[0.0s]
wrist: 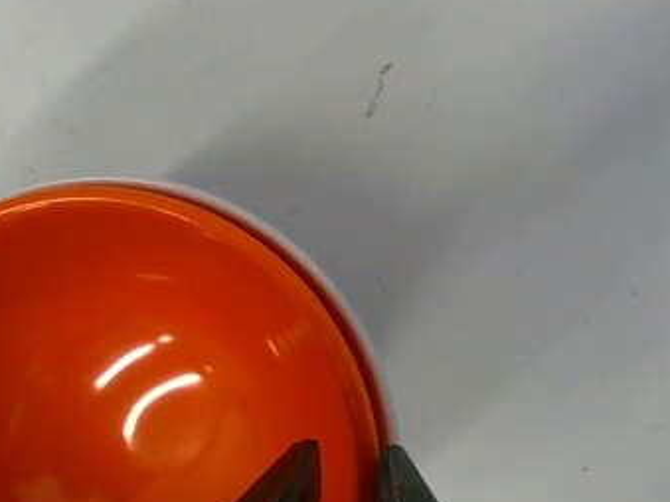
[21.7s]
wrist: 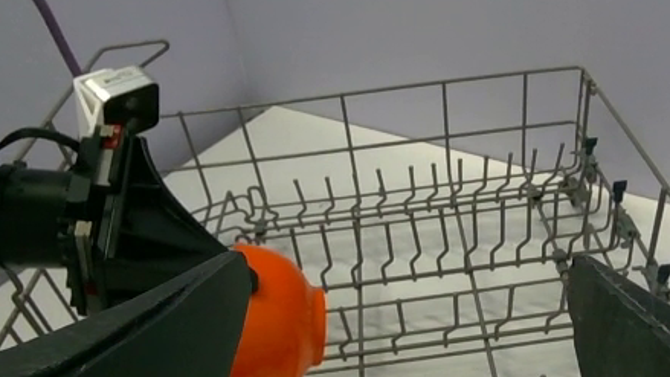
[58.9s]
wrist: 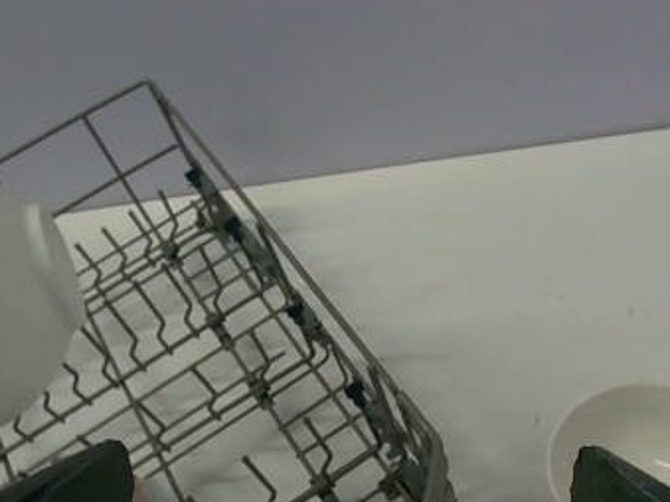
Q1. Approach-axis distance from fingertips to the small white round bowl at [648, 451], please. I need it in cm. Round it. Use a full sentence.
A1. The axial distance from the jaws to the small white round bowl at [648, 451] is 20 cm.

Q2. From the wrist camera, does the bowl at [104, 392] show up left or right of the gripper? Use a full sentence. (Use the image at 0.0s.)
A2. Compared with the jaws, the bowl at [104, 392] is off to the left.

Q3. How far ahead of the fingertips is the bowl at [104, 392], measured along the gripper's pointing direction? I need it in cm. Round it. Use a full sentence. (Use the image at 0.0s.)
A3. Along the gripper's pointing direction, the bowl at [104, 392] lies ahead of the fingertips by 3 cm.

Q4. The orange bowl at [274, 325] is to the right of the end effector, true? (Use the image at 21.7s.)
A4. no

